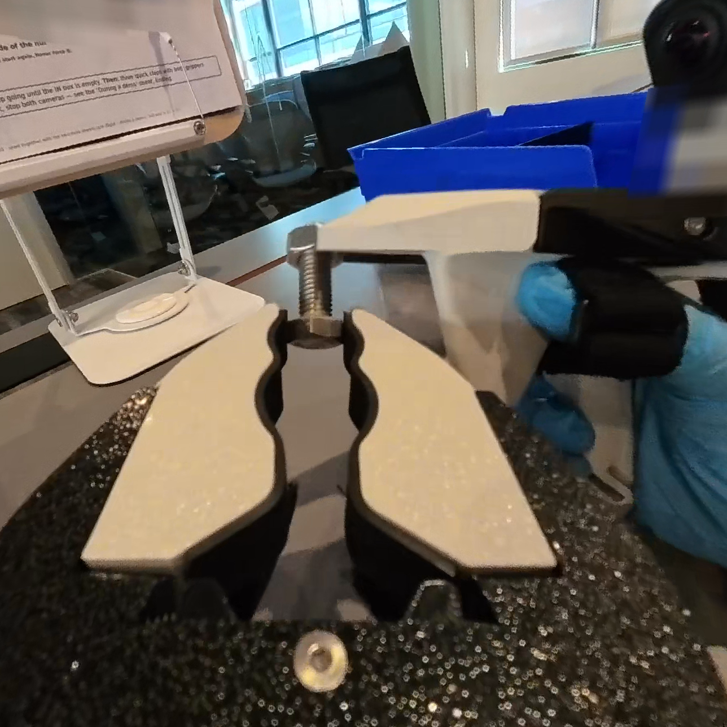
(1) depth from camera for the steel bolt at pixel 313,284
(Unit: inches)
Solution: 5.0 in
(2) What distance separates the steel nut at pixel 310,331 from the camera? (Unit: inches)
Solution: 4.8 in
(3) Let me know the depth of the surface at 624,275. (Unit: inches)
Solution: 4.7 in
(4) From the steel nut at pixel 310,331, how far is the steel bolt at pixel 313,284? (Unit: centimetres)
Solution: 1.5 cm
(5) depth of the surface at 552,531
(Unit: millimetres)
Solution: 72 mm
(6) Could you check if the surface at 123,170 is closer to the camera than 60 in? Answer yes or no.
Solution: no
